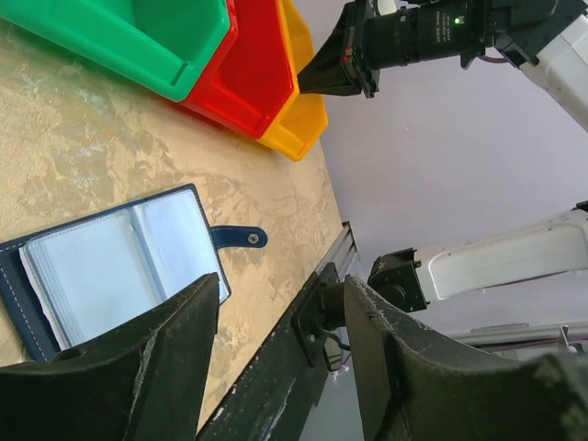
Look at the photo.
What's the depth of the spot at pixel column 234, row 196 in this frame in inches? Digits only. 14.6
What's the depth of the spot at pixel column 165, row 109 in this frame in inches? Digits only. 11.6
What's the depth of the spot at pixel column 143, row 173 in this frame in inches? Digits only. 10.2
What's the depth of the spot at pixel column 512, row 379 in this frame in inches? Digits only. 1.6
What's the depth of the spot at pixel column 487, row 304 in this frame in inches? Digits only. 29.1
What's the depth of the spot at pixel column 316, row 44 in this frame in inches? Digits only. 27.4
